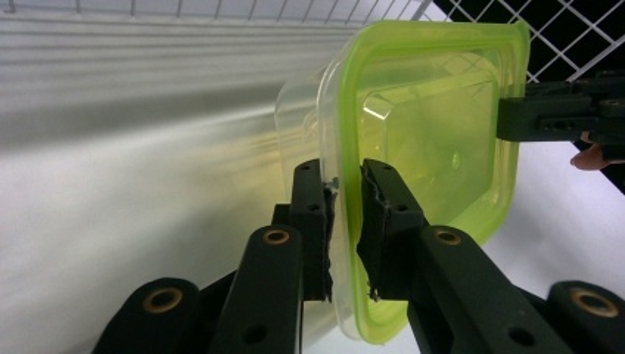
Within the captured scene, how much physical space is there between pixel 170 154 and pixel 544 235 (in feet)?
0.970

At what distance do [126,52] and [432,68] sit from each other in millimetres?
156

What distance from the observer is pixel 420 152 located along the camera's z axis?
16.7 centimetres

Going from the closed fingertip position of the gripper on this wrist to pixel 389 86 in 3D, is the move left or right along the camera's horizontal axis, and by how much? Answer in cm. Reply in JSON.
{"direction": "right", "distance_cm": 2.4}

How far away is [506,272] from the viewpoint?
0.222m

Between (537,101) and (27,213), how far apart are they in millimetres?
232

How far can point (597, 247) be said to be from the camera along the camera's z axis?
0.976ft

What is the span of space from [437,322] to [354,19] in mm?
292

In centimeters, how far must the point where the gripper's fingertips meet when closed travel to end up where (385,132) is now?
4.7

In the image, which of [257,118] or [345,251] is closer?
[345,251]

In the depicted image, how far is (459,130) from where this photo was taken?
0.180m

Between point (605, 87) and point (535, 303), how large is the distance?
0.585 feet

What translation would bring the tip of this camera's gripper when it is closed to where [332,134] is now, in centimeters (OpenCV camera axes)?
(-0.4, -2.0, -2.2)

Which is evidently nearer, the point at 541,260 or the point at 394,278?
the point at 394,278

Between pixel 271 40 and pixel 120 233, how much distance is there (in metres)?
0.168

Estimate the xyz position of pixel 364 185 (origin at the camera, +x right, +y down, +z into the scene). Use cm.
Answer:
(1.5, 0.2, 9.5)

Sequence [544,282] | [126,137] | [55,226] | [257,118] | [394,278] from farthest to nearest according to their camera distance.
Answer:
[544,282] → [257,118] → [126,137] → [55,226] → [394,278]

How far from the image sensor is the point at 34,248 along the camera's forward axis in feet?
0.341

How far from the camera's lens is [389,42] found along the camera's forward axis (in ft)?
0.316

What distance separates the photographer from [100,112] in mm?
140

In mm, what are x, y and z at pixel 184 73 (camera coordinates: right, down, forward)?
(-70, -57, 175)

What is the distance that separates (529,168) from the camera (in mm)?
325

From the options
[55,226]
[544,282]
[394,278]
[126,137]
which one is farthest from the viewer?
[544,282]

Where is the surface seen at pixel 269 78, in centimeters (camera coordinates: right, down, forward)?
(-2.8, -6.3, 20.3)

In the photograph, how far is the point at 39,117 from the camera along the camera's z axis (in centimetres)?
12.7

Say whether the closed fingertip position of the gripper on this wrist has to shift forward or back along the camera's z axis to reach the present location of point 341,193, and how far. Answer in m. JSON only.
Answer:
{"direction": "back", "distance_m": 0.019}

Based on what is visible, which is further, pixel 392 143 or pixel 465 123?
pixel 465 123
